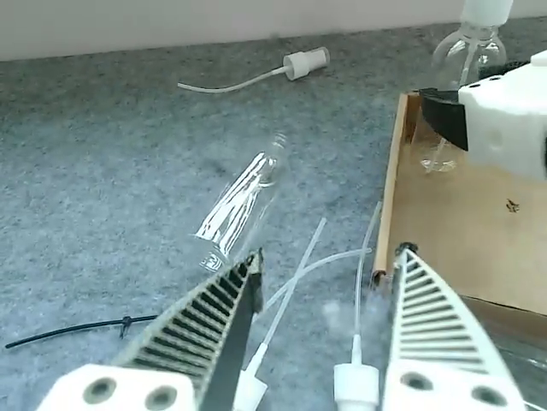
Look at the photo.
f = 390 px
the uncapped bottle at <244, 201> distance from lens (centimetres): 26.0
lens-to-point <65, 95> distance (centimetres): 39.5
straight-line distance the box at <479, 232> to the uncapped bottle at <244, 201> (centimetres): 15.4
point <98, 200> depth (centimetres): 30.3
